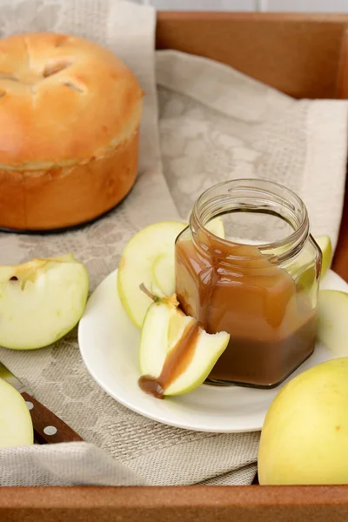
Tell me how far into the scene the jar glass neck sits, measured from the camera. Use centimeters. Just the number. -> 53.4
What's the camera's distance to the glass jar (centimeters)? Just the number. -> 48.1
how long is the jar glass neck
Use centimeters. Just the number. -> 5.5
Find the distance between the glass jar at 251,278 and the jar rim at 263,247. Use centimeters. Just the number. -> 1.5
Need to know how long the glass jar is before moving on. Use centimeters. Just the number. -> 9.4
